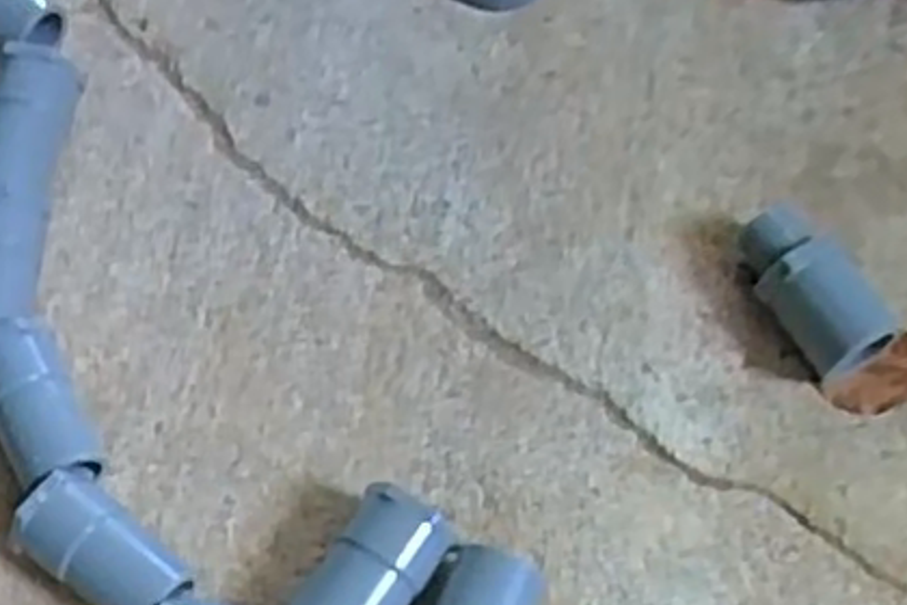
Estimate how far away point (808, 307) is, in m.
0.43
